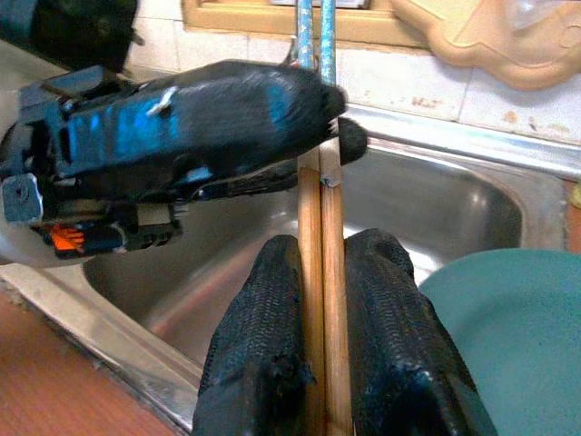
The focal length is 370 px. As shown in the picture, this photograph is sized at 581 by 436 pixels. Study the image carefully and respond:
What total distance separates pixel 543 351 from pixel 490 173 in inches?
10.75

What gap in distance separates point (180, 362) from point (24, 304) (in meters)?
0.125

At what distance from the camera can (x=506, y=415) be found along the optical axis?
168 millimetres

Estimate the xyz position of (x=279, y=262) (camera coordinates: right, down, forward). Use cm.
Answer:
(-0.2, 1.1, 8.3)

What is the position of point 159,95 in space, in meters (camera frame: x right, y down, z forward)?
(-0.028, -0.026, 0.080)

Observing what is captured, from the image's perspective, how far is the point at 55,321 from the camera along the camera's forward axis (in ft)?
0.771

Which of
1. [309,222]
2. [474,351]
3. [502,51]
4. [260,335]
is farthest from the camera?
[502,51]

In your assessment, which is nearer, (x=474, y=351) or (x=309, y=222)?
(x=309, y=222)

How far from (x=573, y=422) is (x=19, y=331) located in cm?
30.9

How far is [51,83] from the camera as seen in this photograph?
4.31 inches

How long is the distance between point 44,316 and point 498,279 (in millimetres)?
293

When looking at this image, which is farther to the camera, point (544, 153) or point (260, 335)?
point (544, 153)

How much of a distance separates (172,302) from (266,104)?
41.3cm

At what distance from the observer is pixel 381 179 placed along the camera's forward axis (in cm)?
49.0

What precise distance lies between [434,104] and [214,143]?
50.0 centimetres

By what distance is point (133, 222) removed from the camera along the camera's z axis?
11.8 centimetres

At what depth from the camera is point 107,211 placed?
111 mm

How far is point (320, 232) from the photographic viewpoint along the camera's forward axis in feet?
0.305

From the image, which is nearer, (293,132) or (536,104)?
(293,132)

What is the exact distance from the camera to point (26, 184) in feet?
0.308

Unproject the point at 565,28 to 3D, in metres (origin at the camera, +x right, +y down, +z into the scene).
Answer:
(0.294, -0.197, 0.382)

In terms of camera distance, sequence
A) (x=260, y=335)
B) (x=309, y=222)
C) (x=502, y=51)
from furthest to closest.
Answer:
(x=502, y=51), (x=309, y=222), (x=260, y=335)

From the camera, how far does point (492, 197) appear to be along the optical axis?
0.401 metres
